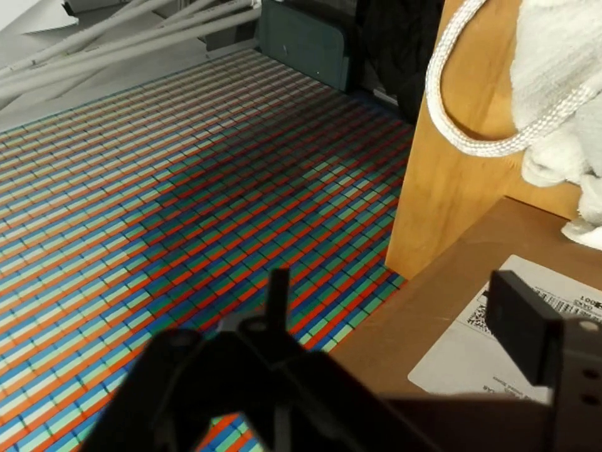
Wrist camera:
Operator: How far is the cardboard box seen at [392, 345] from point [306, 215]?
A: 7195 millimeters
B: 3408 millimeters
C: 1614 millimeters
D: 765 millimeters
Robot: D
Operator: So how far away from us is point [403, 46] in this picture?
A: 668 millimeters
B: 2639 millimeters
C: 5242 millimeters
D: 1328 millimeters
Robot: D
Operator: For point [306, 215] and the cardboard box seen at [392, 345], which is farther from the camera?
A: point [306, 215]
B: the cardboard box seen at [392, 345]
Robot: A
Operator: How far does the camera sit from point [96, 203]?
A: 1062 millimeters
B: 1603 millimeters
Robot: A
Operator: In this picture, how far from the camera is point [21, 113]?
A: 617 millimeters
B: 1318 millimeters
Robot: B
Operator: Where along the depth axis is point [592, 424], counting from the camera?
A: 156 millimeters
B: 77 millimeters
Robot: B
